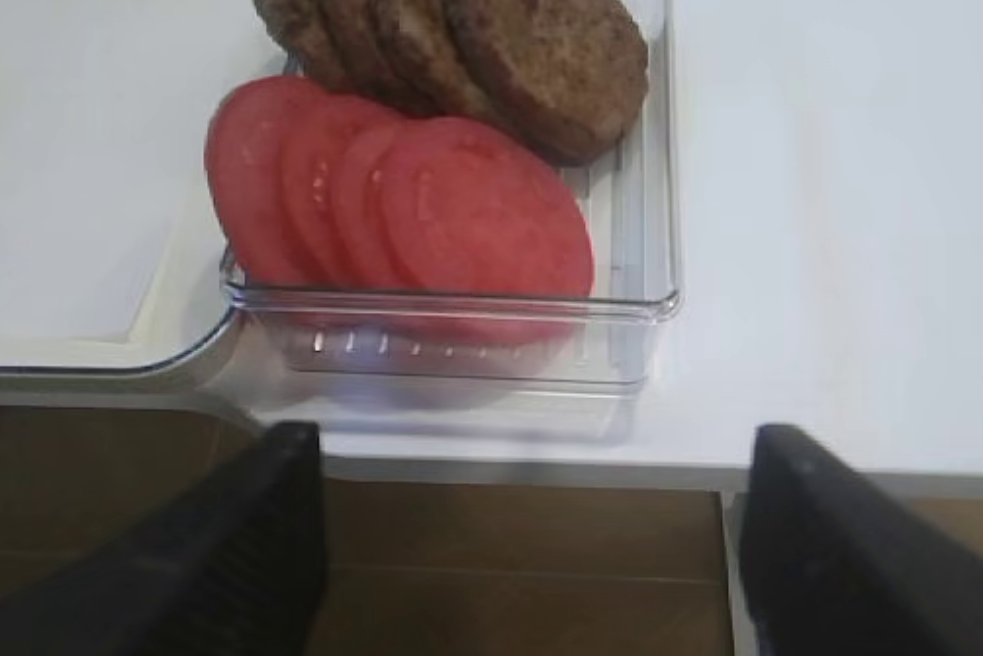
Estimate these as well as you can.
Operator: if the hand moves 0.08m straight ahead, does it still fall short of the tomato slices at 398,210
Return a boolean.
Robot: true
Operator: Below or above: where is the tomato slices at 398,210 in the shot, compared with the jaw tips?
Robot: above
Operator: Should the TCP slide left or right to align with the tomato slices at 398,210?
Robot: left
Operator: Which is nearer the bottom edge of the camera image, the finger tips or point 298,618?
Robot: point 298,618
